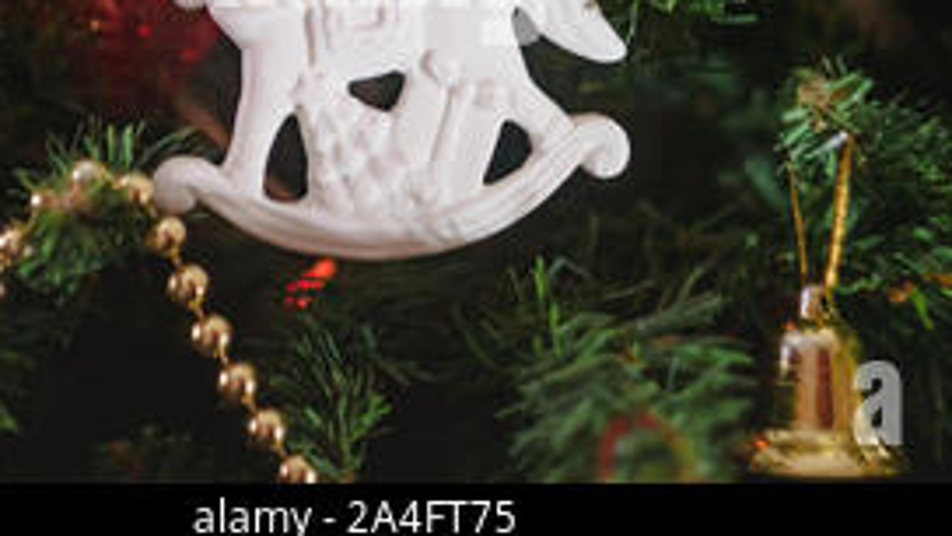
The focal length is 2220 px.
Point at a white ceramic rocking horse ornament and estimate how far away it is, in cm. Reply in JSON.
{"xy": [365, 33], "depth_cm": 41.9}
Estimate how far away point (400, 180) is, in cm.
41.4
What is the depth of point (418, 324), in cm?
44.7
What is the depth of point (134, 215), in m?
0.408
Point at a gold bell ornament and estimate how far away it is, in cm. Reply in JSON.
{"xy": [820, 376], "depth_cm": 40.1}
